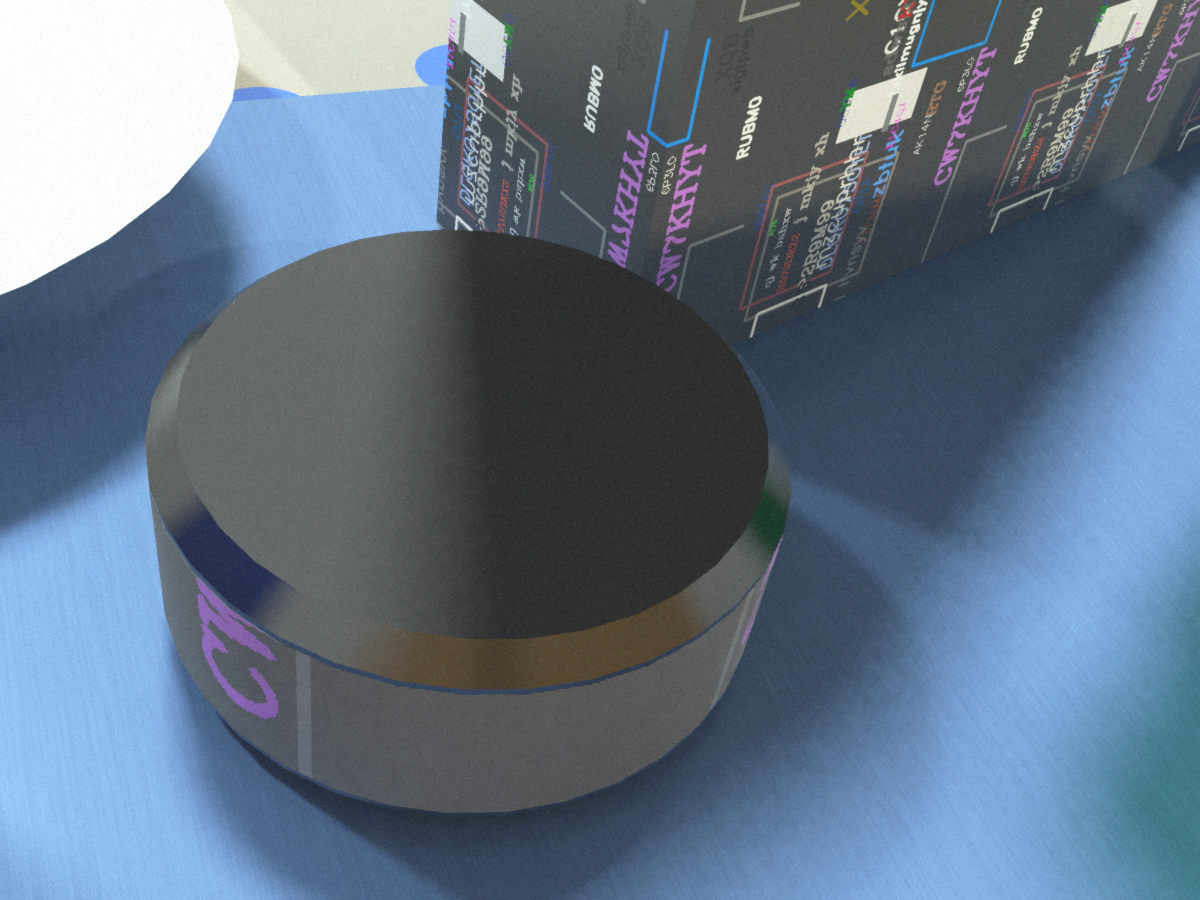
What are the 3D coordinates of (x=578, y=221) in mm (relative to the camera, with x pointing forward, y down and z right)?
(231, -38, -4)

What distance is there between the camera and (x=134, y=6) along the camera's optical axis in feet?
0.911

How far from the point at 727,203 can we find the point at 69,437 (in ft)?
0.360

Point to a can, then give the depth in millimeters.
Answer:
[462,518], 170 millimeters

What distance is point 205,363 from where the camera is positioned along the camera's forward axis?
0.600 ft

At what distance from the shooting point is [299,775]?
0.177m

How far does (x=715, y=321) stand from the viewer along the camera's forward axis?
0.807 ft

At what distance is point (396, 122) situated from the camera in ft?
0.962

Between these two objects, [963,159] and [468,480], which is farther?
[963,159]

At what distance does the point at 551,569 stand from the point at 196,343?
5.9 cm

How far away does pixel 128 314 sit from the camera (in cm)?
24.0

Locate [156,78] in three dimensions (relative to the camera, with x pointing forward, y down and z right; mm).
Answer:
(262, -69, -83)

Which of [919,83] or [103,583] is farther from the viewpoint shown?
[919,83]

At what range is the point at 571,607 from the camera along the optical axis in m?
0.162

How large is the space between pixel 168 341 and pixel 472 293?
0.065 meters

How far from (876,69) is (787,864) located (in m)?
0.126

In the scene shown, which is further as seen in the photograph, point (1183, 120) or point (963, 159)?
point (1183, 120)

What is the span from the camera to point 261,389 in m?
0.181
